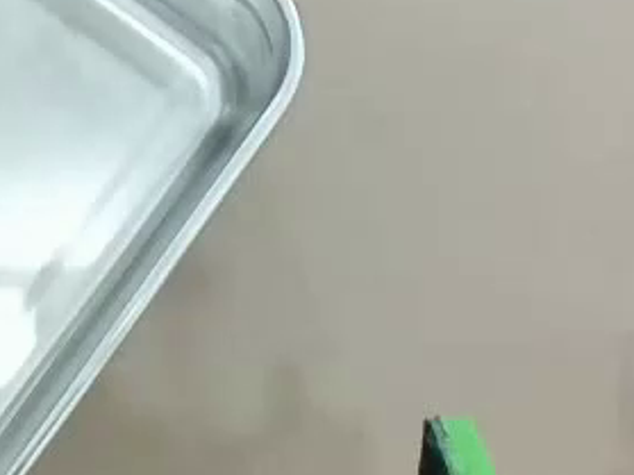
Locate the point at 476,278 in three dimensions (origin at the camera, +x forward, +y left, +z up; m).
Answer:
(0.281, -0.055, -0.014)

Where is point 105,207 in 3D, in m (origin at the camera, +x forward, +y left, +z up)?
(0.246, 0.064, 0.009)

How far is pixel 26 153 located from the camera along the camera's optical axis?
0.240m

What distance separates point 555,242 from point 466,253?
0.123 feet

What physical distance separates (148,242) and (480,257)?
0.374ft

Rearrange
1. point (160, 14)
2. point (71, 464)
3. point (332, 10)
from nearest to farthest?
point (71, 464), point (160, 14), point (332, 10)

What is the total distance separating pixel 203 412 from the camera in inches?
9.74

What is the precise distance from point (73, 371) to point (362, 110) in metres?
0.129

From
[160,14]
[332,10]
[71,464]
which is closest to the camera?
[71,464]

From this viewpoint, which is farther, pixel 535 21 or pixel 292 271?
pixel 535 21

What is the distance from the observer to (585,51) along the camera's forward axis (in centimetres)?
30.8

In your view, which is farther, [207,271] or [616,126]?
[616,126]

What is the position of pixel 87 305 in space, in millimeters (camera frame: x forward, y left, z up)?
(238, 68, -20)

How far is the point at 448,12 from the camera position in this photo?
291mm

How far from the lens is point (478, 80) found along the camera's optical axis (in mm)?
291

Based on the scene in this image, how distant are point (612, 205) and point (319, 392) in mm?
135

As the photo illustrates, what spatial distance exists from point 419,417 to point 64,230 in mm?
130

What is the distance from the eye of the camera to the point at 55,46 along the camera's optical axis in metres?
0.246

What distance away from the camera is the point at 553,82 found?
30.1cm

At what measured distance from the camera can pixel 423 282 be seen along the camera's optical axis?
27.5cm

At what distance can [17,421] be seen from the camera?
0.728 feet

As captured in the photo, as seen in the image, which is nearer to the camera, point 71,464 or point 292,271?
point 71,464

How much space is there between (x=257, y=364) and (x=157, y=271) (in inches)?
2.25
